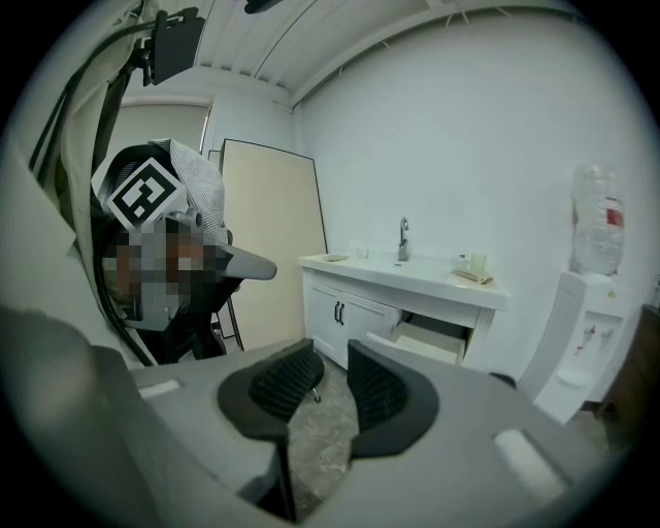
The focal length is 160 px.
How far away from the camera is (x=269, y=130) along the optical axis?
1.464m

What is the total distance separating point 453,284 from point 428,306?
0.436ft

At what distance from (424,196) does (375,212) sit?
350mm

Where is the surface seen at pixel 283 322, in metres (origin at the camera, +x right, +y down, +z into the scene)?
(-0.379, 0.471, 1.170)

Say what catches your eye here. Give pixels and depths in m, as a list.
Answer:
- drawer (429,338): 0.484 m

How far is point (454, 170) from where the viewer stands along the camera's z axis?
651 millimetres

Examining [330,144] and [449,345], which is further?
[330,144]

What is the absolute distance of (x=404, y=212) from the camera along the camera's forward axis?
2.987ft

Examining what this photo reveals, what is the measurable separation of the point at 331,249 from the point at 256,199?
77.7cm

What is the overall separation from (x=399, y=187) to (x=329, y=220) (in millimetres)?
695

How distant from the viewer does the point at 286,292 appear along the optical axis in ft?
3.967

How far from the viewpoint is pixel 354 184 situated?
1.159 metres

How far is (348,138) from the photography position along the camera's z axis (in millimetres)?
1127

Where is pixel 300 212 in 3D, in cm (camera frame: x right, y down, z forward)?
(-26.8, -44.8, 133.8)

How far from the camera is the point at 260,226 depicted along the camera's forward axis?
3.660ft

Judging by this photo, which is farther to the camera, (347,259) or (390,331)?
(347,259)

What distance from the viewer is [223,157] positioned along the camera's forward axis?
935 mm

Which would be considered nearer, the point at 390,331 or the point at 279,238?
the point at 390,331
